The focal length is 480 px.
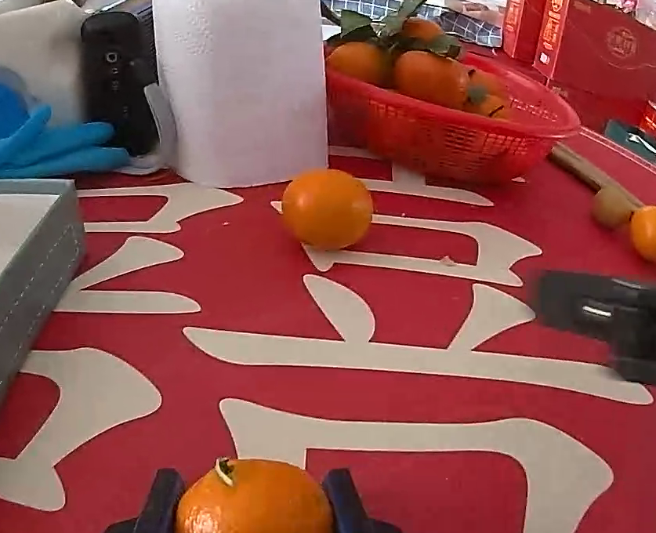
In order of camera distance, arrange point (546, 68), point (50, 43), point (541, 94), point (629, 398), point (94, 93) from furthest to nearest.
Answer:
point (546, 68) > point (541, 94) > point (94, 93) > point (50, 43) > point (629, 398)

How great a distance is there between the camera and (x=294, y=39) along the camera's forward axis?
20.3 cm

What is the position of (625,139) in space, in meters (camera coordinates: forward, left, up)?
(1.112, -0.820, 0.386)

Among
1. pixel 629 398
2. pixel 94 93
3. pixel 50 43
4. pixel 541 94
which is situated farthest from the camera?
pixel 541 94

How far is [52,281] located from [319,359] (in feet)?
0.336

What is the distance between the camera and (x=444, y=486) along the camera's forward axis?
127 millimetres

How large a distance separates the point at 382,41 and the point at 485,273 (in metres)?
0.151

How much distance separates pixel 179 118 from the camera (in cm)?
21.8

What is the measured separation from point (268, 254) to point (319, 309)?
37 millimetres

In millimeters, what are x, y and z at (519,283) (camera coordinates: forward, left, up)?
(206, -86, -4)

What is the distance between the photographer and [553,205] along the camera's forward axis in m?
0.271

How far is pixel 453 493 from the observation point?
0.411ft

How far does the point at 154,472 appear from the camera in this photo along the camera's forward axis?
11.9 cm

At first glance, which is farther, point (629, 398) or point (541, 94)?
point (541, 94)

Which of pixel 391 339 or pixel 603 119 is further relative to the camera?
pixel 603 119

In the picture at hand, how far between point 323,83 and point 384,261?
9.7cm

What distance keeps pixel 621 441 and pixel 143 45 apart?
0.275m

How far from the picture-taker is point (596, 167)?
1.044 ft

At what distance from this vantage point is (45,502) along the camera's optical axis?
0.105m

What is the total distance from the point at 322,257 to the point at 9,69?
0.660 ft

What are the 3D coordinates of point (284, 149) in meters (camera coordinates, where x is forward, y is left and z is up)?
(0.233, 0.020, 0.058)

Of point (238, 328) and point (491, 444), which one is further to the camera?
point (238, 328)

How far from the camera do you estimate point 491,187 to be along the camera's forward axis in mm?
273
